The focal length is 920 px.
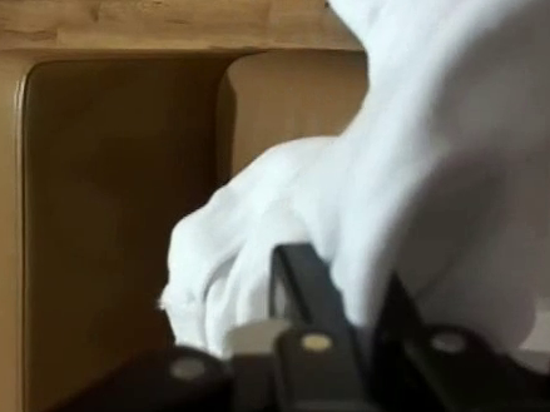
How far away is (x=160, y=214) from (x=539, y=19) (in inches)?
32.11

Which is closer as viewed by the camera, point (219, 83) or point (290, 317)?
point (290, 317)

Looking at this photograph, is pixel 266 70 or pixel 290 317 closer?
pixel 290 317

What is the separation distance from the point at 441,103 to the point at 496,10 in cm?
1.5

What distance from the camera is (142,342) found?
3.081 ft

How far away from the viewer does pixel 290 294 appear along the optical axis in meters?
0.150

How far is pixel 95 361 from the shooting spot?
90.4 centimetres

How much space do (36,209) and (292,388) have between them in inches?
29.96

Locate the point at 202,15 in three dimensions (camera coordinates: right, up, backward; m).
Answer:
(-0.133, 0.342, -1.652)

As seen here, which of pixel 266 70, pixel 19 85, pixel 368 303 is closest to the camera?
pixel 368 303

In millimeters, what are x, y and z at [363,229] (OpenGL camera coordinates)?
(14, -4, -146)

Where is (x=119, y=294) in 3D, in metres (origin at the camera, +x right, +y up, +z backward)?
(-0.158, -0.090, -0.914)

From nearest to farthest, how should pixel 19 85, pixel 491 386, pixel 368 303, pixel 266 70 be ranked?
pixel 491 386 → pixel 368 303 → pixel 19 85 → pixel 266 70

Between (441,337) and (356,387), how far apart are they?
0.021 m

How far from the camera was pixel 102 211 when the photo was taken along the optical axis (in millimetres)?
891

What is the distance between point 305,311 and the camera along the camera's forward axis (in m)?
0.143

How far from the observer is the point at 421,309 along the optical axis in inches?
6.13

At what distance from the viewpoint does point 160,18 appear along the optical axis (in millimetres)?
1725

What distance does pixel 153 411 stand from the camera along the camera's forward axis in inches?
4.33

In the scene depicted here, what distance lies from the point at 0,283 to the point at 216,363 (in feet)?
2.629

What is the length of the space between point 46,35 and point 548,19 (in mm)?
1954

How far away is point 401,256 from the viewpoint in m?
0.152
